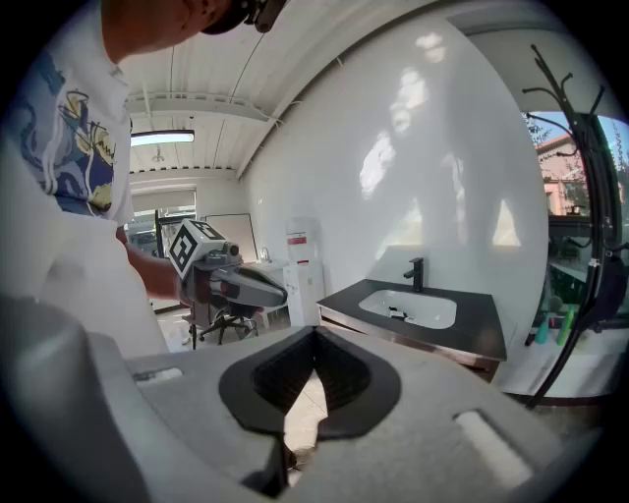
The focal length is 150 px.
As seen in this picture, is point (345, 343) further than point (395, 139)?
No

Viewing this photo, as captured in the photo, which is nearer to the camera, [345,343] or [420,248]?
[345,343]

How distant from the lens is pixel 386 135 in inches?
27.90

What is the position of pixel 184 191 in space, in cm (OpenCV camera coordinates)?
(-262.1, -122.1, 223.3)

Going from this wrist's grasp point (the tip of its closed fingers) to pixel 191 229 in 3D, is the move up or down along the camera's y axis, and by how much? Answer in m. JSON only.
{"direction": "up", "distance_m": 0.085}

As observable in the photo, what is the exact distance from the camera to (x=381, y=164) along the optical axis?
0.788m

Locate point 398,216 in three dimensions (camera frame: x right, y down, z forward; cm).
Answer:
(47.3, -21.0, 78.9)

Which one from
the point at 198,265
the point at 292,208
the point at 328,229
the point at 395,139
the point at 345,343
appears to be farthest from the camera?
the point at 292,208

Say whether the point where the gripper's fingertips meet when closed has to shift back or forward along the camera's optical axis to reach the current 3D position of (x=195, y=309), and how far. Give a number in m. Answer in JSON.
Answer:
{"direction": "forward", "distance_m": 0.074}

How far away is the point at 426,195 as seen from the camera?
0.651 metres

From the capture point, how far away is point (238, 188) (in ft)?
8.874

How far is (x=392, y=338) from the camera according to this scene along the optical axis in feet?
1.458

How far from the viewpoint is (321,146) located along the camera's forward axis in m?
1.092

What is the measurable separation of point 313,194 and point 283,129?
1.005 metres

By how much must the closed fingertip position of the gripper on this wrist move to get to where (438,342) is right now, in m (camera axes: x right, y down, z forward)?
(0.379, 0.221, 0.230)

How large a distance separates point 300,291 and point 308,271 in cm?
17.9

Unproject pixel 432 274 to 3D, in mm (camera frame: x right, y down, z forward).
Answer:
(636, 120, 692)

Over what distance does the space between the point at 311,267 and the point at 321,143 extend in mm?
1068

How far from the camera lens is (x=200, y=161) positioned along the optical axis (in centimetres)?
195.8

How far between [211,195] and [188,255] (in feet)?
10.226

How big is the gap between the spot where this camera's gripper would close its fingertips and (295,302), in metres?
1.246

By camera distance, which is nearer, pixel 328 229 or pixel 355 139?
pixel 355 139

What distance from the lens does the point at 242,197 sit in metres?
2.745

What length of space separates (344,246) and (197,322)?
1043 mm

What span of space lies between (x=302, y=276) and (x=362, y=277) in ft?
1.585

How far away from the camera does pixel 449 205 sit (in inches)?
22.56

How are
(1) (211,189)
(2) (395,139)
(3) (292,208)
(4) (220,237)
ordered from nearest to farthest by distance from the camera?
(4) (220,237) < (2) (395,139) < (3) (292,208) < (1) (211,189)
